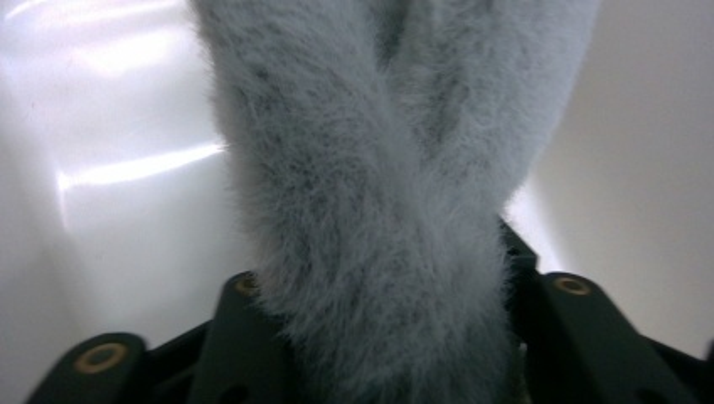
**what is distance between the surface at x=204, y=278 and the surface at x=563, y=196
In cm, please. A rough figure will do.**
It comes to 16cm.

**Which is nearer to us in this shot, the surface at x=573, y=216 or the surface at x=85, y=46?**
Pretty sure it's the surface at x=85, y=46.

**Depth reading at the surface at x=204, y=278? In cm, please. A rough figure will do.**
Depth: 14cm.

